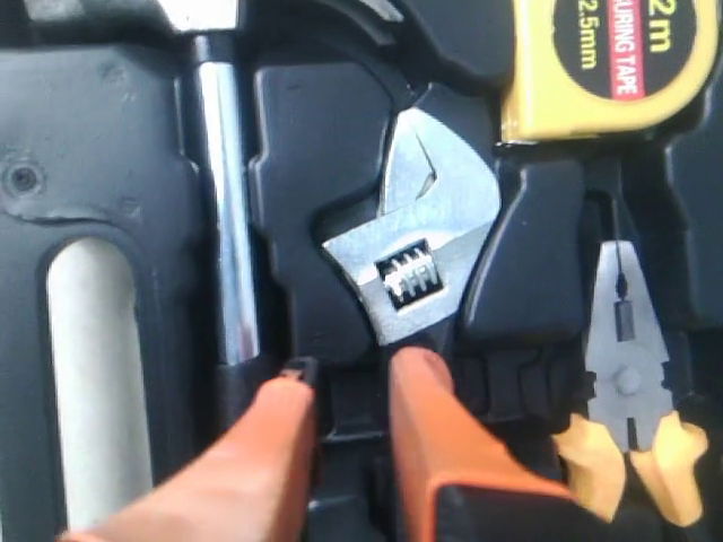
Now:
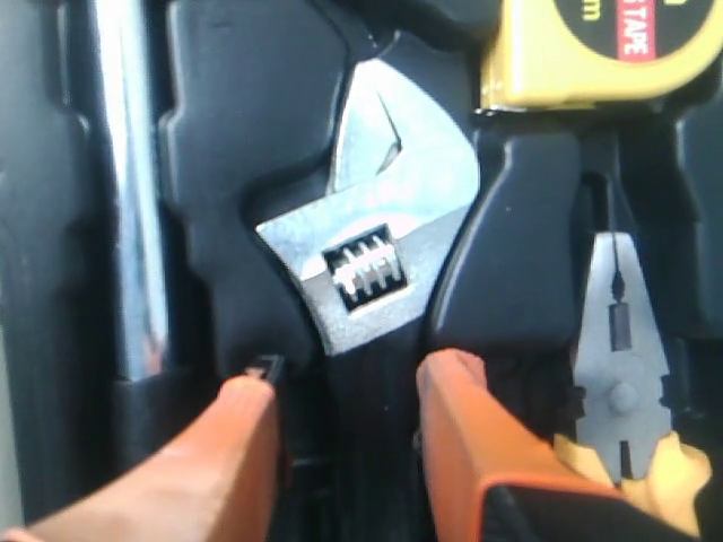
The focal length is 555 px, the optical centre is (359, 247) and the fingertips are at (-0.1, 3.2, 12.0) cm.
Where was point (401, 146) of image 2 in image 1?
[436, 175]
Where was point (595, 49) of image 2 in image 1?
[593, 91]
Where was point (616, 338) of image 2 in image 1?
[621, 330]
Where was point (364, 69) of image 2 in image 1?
[405, 116]
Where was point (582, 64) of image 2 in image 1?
[581, 105]
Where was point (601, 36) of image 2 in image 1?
[597, 81]
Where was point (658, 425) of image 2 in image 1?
[660, 404]
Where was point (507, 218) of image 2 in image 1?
[524, 231]
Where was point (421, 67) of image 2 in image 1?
[451, 111]
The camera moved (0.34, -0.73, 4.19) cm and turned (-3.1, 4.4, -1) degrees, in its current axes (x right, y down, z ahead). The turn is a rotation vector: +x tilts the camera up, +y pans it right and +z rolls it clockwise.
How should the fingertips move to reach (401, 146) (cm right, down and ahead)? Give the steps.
Same point in image 1: (436, 175)
Lens distortion: small
With the camera's turn undone = (436, 175) rotated by (3.1, -4.4, 1) degrees = (395, 146)
Parallax in x = 395 - 401 = -6 px, too small to triangulate
Depth ≈ 11.6 cm
Right of the camera = (x - centre x) × depth / focal length = (401 - 359) × 11.6 / 555 = 0.9 cm
Down from the camera = (y - centre y) × depth / focal length = (146 - 247) × 11.6 / 555 = -2.1 cm
Offset = (right, down, depth) - fingertips = (0.9, -2.1, 11.6) - (-0.1, 3.2, 12.0) = (1.0, -5.3, -0.4) cm
If I closed now, would that point be between the fingertips? no
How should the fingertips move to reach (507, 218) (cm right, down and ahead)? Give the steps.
Same point in image 1: (524, 231)
Lens distortion: small
With the camera's turn undone = (524, 231) rotated by (3.1, -4.4, 1) degrees = (479, 204)
Parallax in x = 479 - 507 = -28 px
Pixels from centre = 479 - 359 = 120 px
Depth = (focal length × move right - pixels from centre × move ahead) / parallax = (555 × 0.34 - 120 × 4.19) / (-28) = (188.7 - 502.8) / (-28) = -314.1 / (-28) = 11.2 cm
Right of the camera = (x - centre x) × depth / focal length = (507 - 359) × 11.2 / 555 = 3.0 cm
Down from the camera = (y - centre y) × depth / focal length = (218 - 247) × 11.2 / 555 = -0.6 cm
Offset = (right, down, depth) - fingertips = (3.0, -0.6, 11.2) - (-0.1, 3.2, 12.0) = (3.1, -3.8, -0.8) cm
If I closed now, would that point be between the fingertips? no
